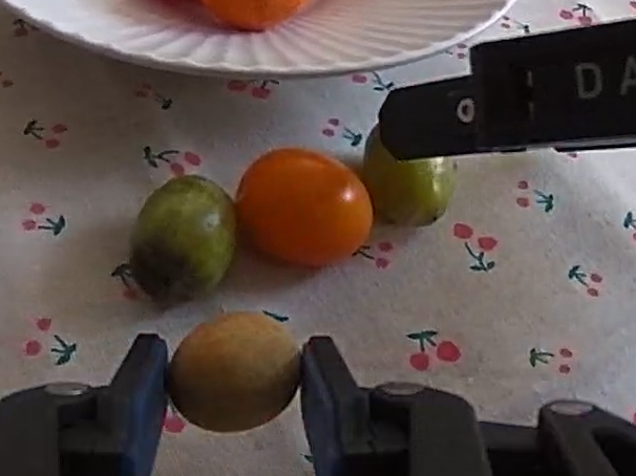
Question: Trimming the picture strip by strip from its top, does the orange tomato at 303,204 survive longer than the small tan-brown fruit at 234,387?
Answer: no

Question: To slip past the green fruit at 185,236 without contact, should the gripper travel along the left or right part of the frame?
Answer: right

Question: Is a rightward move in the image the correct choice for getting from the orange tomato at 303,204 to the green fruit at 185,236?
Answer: no

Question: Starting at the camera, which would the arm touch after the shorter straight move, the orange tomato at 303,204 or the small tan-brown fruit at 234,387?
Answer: the small tan-brown fruit

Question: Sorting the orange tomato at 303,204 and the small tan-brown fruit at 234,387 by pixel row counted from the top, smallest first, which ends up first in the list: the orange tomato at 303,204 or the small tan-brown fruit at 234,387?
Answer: the orange tomato

